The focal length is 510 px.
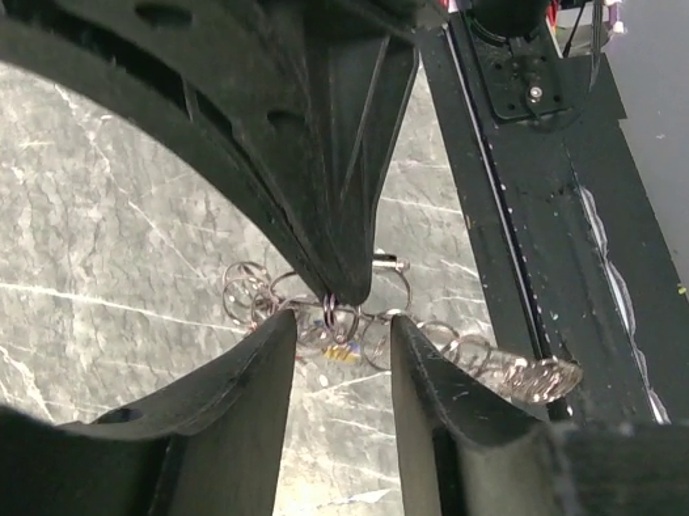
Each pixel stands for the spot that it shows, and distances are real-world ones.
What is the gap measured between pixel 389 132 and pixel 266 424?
88 millimetres

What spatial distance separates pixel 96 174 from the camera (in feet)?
1.41

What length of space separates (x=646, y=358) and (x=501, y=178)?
0.18 meters

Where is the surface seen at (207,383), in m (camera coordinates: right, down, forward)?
(-0.025, 0.023, 0.094)

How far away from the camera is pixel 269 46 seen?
0.256ft

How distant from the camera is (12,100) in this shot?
0.45 metres

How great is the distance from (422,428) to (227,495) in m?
0.03

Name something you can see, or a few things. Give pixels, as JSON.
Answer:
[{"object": "keyring", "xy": [511, 371]}]

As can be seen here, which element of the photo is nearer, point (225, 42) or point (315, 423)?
point (225, 42)

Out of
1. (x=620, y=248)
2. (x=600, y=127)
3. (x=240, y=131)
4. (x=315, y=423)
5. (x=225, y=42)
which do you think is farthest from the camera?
(x=600, y=127)

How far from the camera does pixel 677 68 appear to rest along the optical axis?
1.437ft

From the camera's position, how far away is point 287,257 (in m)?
0.14

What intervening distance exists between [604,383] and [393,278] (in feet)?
0.58

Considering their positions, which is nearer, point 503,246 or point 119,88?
point 119,88

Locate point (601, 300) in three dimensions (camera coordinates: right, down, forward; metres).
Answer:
(0.199, 0.033, 0.387)

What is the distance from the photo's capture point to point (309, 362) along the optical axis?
0.38 metres

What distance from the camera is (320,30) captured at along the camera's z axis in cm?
11.2

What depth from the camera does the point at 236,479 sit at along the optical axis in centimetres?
8.5
